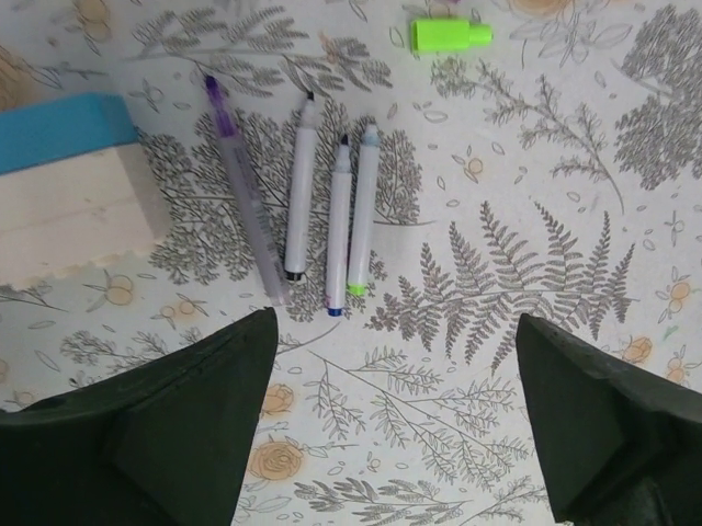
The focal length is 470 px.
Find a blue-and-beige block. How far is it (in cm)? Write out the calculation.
Pixel: (47, 194)
Endpoints: (24, 108), (71, 273)
Size in the image = sqrt((71 - 24)^2 + (273 - 108)^2) = 172 px
Actual size: about 6.3 cm
Depth = focal length * actual size / size in the image = 470 * 6.3 / 172 = 17.2 cm
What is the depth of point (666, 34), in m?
0.235
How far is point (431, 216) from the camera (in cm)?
23.9
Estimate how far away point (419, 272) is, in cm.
24.6
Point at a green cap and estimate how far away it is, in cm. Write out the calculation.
Pixel: (438, 33)
Endpoints: (412, 35), (491, 35)
Size in the image = 491 - 412 = 79 px
Actual size: about 3.6 cm
Depth = focal length * actual size / size in the image = 470 * 3.6 / 79 = 21.4 cm
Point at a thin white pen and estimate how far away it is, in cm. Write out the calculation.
Pixel: (306, 139)
Endpoints: (293, 279), (310, 92)
Size in the image = sqrt((310 - 293)^2 + (279 - 92)^2) = 188 px
Actual size: about 8.5 cm
Depth = focal length * actual size / size in the image = 470 * 8.5 / 188 = 21.2 cm
